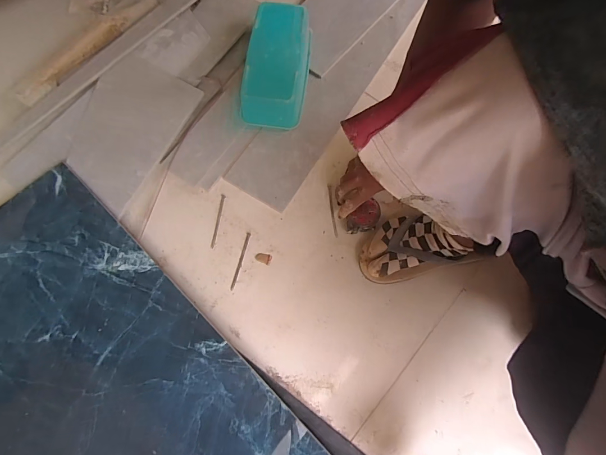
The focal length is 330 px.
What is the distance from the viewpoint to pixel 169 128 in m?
0.664

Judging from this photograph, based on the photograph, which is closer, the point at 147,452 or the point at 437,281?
the point at 147,452

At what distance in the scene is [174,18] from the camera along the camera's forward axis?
28.48 inches

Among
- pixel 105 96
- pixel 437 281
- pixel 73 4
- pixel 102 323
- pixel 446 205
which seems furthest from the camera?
pixel 73 4

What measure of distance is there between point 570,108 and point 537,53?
33 millimetres

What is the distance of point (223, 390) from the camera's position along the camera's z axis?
1.652 feet

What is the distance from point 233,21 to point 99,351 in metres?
0.728

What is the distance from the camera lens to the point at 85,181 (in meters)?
0.612

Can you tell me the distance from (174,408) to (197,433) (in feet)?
0.171

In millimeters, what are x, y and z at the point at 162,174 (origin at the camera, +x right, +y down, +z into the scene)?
(-279, -106, 647)

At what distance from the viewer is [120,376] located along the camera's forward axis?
0.506 meters

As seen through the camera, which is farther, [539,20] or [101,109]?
[101,109]

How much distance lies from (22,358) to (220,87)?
61.0cm

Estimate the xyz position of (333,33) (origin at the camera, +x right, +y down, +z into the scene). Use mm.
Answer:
(70, -445, 748)

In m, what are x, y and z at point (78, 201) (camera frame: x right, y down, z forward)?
(-0.410, -0.047, 0.594)

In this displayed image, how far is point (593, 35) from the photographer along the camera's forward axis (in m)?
0.148

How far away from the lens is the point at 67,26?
793 millimetres

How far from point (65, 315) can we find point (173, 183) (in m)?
0.289

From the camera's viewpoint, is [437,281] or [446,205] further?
[437,281]

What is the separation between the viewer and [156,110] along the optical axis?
669 mm

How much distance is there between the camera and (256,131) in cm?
67.2

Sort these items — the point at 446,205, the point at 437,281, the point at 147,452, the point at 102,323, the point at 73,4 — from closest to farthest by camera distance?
the point at 446,205 < the point at 147,452 < the point at 102,323 < the point at 437,281 < the point at 73,4

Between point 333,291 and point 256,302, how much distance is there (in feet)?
0.460
